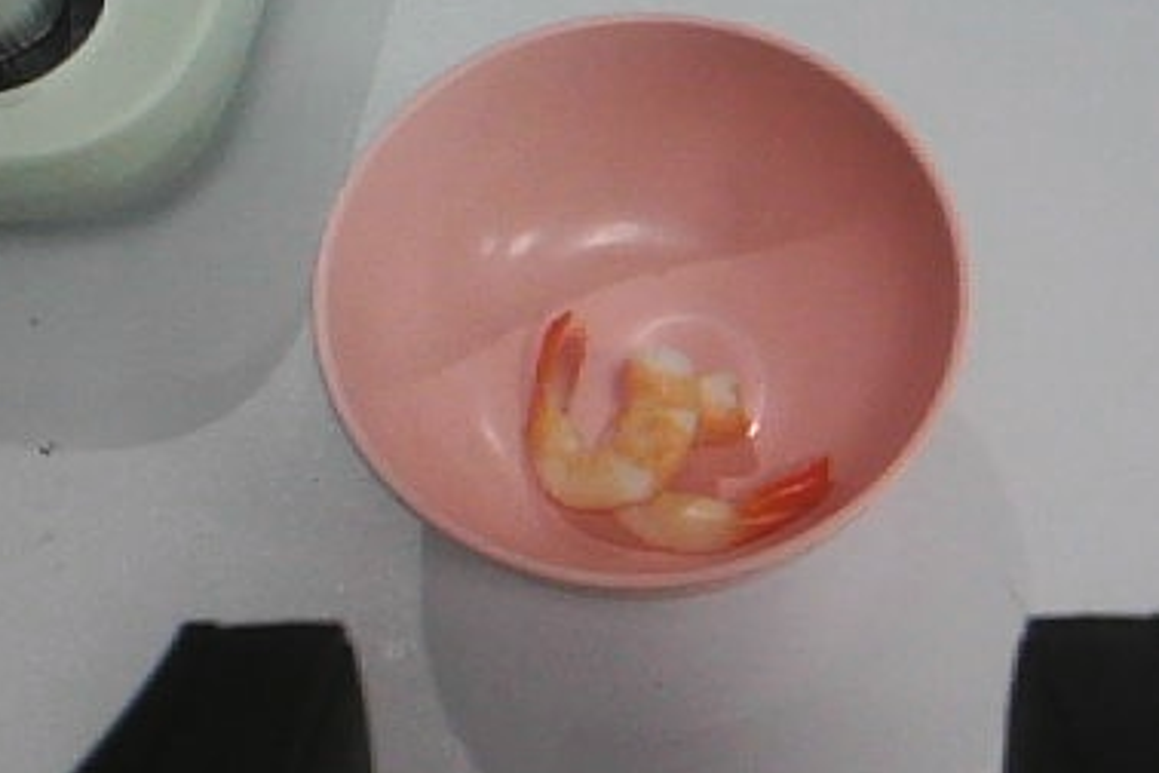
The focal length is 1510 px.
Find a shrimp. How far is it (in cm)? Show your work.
Pixel: (679, 519)
Endpoints: (634, 533), (826, 492)
Span in the image = sqrt((826 - 634)^2 + (533 - 492)^2) = 196 px
Physical span: about 4.2 cm
Depth = focal length * physical span / span in the image = 1510 * 4.2 / 196 = 32.4 cm
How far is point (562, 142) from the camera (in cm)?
34.9
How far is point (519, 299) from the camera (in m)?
0.355
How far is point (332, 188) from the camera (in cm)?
39.0
